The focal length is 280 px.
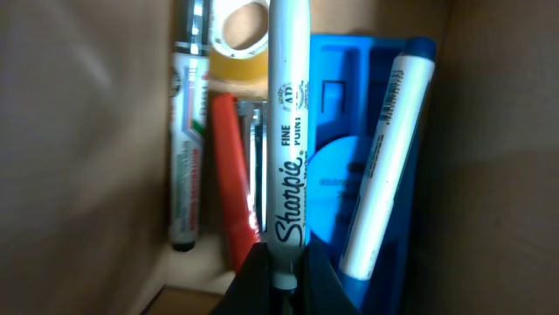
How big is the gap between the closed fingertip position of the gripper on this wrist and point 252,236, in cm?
4.5

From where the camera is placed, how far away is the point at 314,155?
0.423 feet

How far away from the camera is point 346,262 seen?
120 millimetres

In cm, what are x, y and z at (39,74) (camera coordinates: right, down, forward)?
(-5.7, -2.0, 6.6)

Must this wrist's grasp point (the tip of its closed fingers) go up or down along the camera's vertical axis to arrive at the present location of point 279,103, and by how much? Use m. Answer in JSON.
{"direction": "up", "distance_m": 0.048}

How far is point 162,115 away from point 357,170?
91 millimetres

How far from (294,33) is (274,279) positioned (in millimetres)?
68

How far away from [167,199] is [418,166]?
13.4cm

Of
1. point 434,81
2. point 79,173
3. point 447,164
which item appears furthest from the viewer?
point 434,81

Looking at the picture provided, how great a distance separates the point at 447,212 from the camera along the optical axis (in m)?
0.121

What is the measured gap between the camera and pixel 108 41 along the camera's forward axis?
8.6cm

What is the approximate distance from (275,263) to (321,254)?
0.55 inches

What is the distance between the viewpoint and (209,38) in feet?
0.409

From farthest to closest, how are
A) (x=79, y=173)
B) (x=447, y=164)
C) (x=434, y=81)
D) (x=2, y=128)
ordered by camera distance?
(x=434, y=81) → (x=447, y=164) → (x=79, y=173) → (x=2, y=128)

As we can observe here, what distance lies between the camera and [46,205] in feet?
0.239

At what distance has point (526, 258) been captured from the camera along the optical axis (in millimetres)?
82

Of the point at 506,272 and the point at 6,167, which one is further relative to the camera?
the point at 506,272

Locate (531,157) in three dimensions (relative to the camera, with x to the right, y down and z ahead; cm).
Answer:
(7.6, 0.0, 8.6)

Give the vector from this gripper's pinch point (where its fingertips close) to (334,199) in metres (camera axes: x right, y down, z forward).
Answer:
(0.025, -0.015, 0.034)

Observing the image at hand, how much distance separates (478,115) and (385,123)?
1.44 inches

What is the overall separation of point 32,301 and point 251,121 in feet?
0.318

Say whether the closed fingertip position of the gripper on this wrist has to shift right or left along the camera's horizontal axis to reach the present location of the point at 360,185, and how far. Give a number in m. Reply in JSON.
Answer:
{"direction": "right", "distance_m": 0.036}

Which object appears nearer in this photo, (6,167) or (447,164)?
(6,167)

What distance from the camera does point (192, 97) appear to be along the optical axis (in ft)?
0.411

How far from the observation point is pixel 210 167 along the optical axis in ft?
0.501

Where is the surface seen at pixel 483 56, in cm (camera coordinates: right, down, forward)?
(8.2, -4.1, 11.4)

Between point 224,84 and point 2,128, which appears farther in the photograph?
point 224,84
